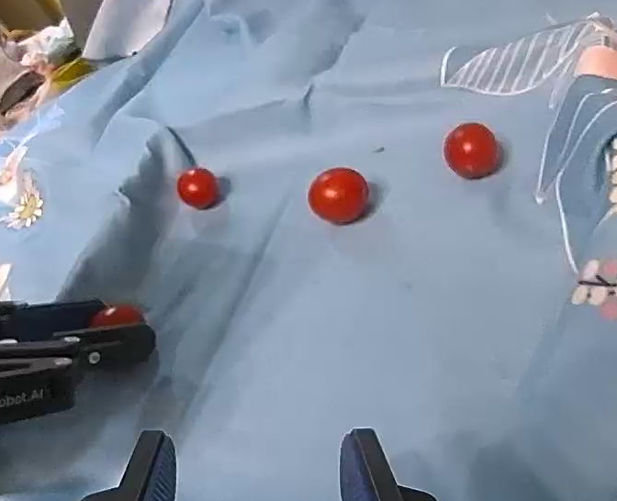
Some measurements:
**Question:** Depth of pixel (577, 118) from the viewer?
(A) 44.6 cm (B) 85.3 cm (C) 23.3 cm
**Answer:** C

**Question:** What is the distance between the camera and pixel (457, 84)?
(A) 55.9 cm (B) 30.2 cm (C) 16.4 cm
**Answer:** B

**Question:** Need the closer of pixel (426, 205) and pixel (475, 472) to the camera.
(A) pixel (475, 472) (B) pixel (426, 205)
**Answer:** A

**Question:** Please report the distance between the lens and pixel (313, 429).
(A) 21.0 cm (B) 37.1 cm (C) 65.4 cm (D) 11.9 cm
**Answer:** A

